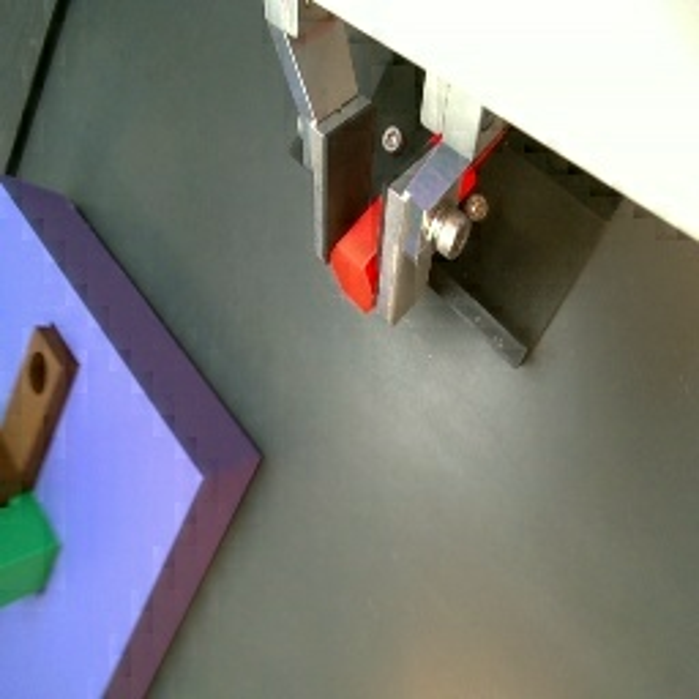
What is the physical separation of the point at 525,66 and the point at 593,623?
0.188 metres

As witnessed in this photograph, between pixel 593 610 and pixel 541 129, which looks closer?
pixel 541 129

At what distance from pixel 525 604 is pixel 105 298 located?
264 millimetres

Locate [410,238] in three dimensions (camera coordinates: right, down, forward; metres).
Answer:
(0.019, -0.024, 0.119)

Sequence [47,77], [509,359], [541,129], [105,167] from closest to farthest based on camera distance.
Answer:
[541,129] < [509,359] < [105,167] < [47,77]

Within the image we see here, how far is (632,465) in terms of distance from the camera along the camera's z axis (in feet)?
0.588

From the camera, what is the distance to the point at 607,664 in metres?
0.182

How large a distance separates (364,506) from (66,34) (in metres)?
0.357

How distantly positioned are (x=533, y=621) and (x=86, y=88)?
398mm

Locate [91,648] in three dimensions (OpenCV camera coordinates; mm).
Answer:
(-142, 126, 240)

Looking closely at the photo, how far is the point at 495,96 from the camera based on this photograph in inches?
2.81

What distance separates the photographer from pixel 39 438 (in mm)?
248

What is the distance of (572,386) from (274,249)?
16.6 centimetres

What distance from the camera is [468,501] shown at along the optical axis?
0.680 ft

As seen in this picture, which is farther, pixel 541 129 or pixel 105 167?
pixel 105 167

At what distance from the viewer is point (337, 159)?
138 mm

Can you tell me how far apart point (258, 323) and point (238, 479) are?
2.73 inches

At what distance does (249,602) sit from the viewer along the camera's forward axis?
0.260 m

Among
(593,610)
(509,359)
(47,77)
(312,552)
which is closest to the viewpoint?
(509,359)

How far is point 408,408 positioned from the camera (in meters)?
0.220

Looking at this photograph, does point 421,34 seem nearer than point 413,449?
Yes

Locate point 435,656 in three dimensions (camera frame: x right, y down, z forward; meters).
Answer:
(0.047, 0.114, 0.213)

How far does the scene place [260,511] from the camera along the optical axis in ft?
0.842
